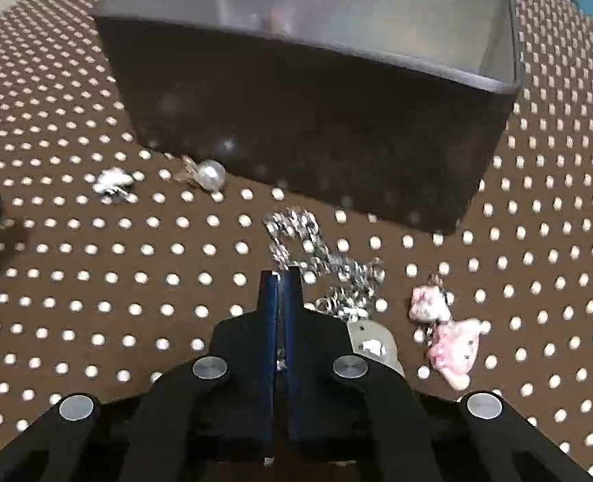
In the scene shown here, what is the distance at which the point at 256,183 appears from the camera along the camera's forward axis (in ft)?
0.545

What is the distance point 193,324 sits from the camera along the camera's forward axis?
137 mm

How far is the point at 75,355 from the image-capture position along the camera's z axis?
129mm

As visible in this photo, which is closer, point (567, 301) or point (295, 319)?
point (295, 319)

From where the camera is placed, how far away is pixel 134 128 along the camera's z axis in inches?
6.65

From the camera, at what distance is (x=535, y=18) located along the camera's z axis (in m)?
0.239

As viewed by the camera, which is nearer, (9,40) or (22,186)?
(22,186)

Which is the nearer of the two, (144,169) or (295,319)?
(295,319)

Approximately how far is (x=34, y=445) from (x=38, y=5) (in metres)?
0.365

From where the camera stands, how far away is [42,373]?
4.91 inches

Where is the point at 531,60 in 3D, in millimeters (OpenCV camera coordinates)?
(144, -104, 211)

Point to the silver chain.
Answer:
(319, 253)

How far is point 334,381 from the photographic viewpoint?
0.078 metres

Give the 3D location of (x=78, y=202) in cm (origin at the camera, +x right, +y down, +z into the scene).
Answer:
(-9.2, -1.4, 16.3)

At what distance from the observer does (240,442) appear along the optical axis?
0.067 m

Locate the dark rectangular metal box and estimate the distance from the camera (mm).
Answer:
(319, 113), 124 mm

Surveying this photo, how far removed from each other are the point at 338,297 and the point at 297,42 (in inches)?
3.22

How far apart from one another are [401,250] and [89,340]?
11.5 centimetres

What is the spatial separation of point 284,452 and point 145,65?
0.442ft
